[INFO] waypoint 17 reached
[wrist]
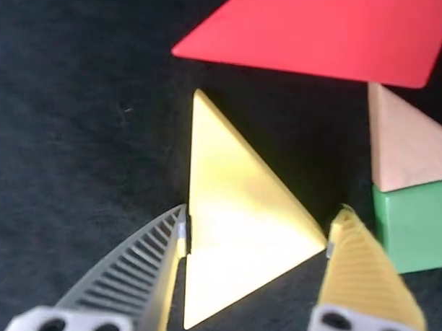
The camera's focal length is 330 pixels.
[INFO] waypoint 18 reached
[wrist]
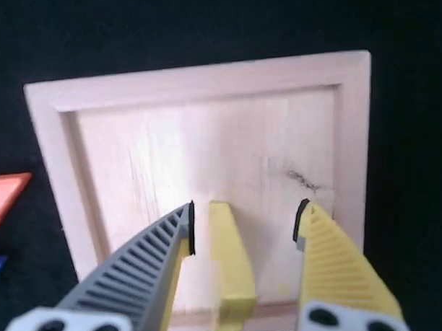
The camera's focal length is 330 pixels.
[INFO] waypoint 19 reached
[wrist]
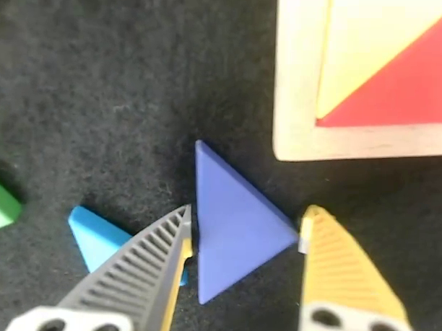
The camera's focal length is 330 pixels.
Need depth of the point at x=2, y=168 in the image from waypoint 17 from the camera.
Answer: 12.4cm.
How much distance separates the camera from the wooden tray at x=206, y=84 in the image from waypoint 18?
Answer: 11.3cm.
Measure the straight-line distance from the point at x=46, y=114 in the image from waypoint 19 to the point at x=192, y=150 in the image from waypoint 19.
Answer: 4.3cm.
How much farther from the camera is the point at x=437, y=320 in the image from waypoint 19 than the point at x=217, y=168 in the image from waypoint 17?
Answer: 3.6cm.
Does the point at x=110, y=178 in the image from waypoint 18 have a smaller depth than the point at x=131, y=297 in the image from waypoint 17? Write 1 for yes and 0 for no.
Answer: 0
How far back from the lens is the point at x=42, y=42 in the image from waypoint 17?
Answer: 10.6cm.
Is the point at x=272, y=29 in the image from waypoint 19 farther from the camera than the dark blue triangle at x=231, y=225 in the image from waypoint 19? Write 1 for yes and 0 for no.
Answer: 0
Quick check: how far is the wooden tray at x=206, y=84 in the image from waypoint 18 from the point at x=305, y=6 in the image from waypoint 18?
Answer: 4.1cm.
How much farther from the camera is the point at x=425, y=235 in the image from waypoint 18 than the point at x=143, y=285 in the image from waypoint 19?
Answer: 5.8cm.
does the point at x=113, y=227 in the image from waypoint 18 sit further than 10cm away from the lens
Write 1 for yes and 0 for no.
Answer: 1
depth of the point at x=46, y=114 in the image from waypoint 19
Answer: 9.3cm.
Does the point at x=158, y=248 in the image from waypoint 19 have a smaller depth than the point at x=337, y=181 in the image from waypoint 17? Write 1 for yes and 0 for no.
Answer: 1
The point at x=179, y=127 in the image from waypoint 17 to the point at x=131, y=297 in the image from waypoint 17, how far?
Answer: 6.0cm.
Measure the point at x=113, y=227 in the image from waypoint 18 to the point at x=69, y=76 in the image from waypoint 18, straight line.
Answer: 6.0cm.
